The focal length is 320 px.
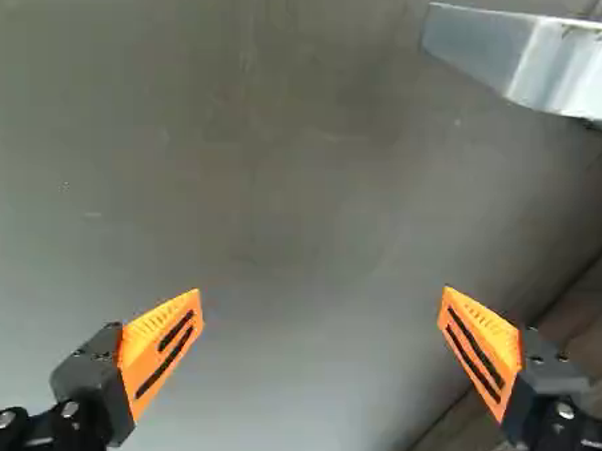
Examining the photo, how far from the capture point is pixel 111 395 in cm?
11.3

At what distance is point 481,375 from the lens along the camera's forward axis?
0.446 ft

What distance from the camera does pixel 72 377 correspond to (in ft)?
0.369

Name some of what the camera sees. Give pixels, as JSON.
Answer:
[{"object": "silver lever handle", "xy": [596, 63]}]

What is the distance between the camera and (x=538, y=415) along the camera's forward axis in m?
0.105

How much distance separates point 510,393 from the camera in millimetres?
115

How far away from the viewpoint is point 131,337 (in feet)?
0.442

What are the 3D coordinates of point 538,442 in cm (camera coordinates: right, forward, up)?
(7.2, 9.1, -6.6)

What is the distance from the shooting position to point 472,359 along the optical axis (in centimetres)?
14.5

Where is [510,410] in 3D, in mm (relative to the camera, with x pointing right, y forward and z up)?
(80, 115, -70)

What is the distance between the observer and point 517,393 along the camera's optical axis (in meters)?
0.111
